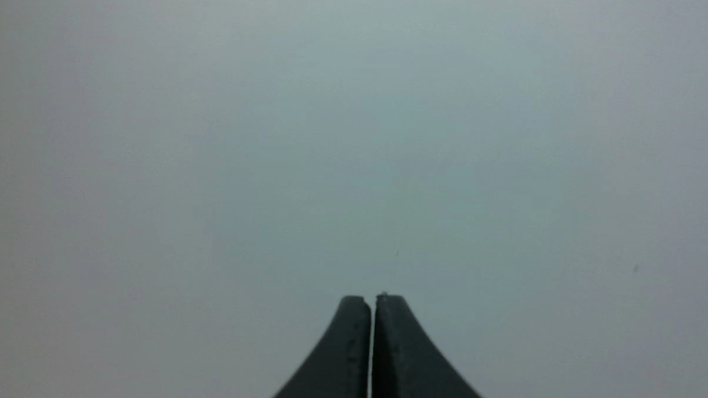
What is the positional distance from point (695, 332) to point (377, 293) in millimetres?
354

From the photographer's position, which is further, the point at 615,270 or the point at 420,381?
the point at 615,270

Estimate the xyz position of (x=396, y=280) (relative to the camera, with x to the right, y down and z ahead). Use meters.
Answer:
(0.044, 0.085, 0.551)

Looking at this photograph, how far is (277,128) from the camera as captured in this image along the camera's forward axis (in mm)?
536

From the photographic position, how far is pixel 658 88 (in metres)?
0.563

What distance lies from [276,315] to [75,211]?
0.221 metres

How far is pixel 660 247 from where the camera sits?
0.572 meters

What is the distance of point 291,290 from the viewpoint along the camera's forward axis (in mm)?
544

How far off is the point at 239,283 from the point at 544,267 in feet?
1.049

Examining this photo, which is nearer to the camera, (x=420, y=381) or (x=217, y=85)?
(x=420, y=381)

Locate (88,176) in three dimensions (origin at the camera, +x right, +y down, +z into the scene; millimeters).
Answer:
(-257, -22, 523)

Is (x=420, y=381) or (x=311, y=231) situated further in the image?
(x=311, y=231)

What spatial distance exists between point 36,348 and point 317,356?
1.834ft

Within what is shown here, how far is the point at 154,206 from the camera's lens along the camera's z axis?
1.736 feet

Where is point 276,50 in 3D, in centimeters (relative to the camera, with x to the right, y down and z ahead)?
(-7.7, -14.9, 53.6)

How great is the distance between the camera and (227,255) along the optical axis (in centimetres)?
53.7

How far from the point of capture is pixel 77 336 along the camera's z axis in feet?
1.763

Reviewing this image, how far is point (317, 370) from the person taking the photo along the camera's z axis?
8.3cm

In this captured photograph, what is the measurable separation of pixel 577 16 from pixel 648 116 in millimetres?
131

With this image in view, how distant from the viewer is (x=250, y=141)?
0.534 metres

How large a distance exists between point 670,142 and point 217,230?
48.7 cm
